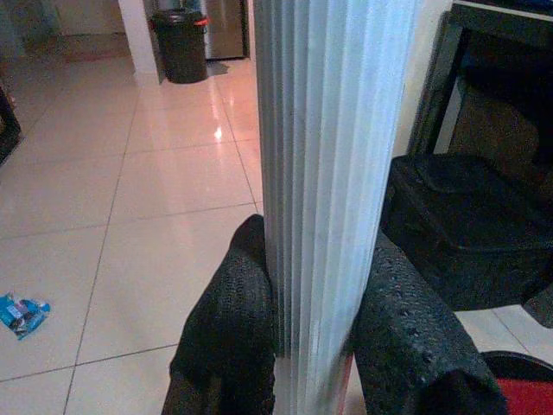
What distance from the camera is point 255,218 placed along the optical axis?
0.087 metres

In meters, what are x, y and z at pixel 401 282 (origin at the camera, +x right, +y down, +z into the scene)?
(0.024, 0.015, 0.070)

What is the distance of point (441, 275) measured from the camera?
0.877 m

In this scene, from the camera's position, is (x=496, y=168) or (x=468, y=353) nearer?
(x=468, y=353)

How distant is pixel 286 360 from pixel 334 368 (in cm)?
1.1

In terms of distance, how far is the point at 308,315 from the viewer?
0.231 feet

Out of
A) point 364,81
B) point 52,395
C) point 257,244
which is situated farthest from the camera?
point 52,395

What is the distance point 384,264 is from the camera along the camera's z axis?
74mm

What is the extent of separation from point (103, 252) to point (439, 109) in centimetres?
120.6

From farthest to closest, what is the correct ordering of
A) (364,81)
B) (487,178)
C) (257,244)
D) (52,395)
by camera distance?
(487,178) → (52,395) → (257,244) → (364,81)

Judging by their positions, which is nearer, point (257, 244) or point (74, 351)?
point (257, 244)

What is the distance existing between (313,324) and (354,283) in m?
0.013

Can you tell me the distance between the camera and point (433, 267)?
0.895 m

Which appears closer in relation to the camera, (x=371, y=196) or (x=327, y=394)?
(x=371, y=196)

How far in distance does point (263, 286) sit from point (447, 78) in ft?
4.087

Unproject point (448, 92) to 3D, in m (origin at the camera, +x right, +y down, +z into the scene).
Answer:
(0.550, -0.382, 1.136)

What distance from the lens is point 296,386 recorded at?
85 millimetres

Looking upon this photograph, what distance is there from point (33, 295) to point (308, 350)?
117.5 centimetres

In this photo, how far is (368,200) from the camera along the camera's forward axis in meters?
0.061

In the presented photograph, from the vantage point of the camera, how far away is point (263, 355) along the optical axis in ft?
0.211

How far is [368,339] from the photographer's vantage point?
70mm

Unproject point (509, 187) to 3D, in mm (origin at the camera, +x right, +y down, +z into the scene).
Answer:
(658, -65, 995)

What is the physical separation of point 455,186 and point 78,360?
3.607 ft
